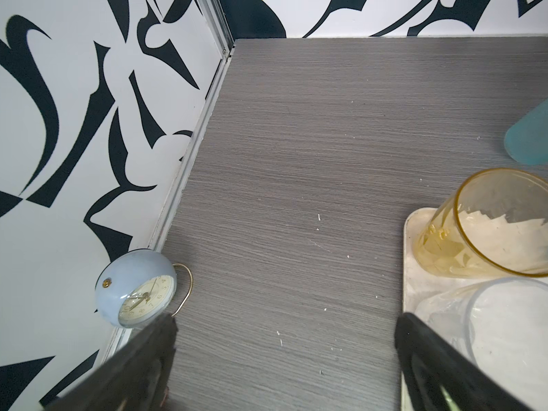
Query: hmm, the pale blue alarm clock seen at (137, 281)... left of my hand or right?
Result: Left
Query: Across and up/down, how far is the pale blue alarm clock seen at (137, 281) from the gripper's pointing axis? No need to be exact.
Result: Left by 7 in / down by 4 in
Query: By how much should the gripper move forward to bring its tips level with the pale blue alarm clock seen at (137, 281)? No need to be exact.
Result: Approx. 5 in
